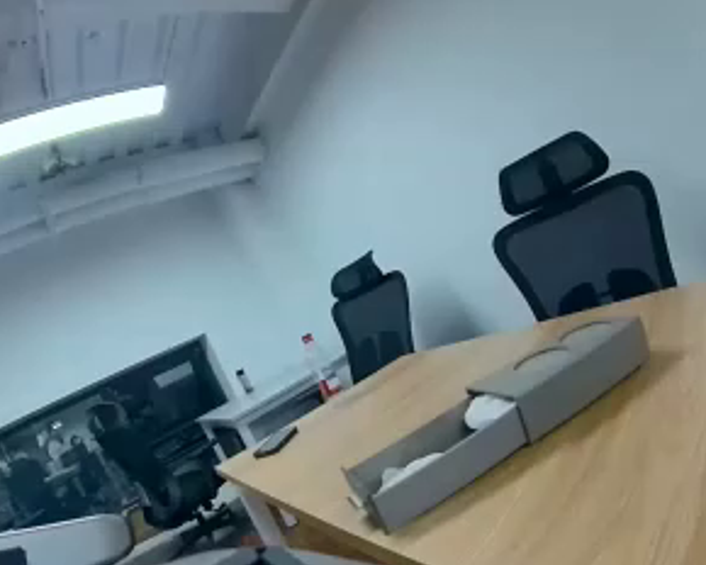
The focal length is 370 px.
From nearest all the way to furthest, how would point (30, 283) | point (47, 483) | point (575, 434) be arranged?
point (575, 434) < point (47, 483) < point (30, 283)

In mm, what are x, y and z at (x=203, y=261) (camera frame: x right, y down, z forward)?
(-1268, -215, 3039)

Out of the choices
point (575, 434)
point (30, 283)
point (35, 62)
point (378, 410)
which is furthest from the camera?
point (30, 283)

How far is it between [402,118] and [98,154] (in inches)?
91.43

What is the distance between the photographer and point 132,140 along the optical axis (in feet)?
8.749

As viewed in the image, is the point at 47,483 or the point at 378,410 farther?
the point at 47,483

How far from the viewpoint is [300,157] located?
2.660 meters

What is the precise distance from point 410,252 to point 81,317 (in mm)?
2465

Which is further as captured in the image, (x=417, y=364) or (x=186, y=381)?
(x=186, y=381)

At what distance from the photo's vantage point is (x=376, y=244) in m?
2.423

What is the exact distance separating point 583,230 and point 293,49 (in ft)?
6.608

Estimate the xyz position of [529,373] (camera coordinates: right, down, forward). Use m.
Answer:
(0.234, 0.109, 0.471)

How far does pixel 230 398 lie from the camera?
111.16 inches

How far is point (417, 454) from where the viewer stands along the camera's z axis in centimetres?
47.6

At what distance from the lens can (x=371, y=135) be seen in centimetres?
219.0

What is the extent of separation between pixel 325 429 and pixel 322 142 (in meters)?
2.063

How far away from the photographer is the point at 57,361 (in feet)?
7.197

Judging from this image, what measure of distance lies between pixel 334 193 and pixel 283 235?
2.452 feet

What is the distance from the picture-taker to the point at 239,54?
8.137 ft

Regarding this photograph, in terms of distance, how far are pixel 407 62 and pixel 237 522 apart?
2930 mm

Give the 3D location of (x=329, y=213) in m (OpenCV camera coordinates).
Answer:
(-0.152, -0.483, 2.626)

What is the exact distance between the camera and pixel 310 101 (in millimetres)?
2411

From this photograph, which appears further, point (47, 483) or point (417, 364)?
point (47, 483)
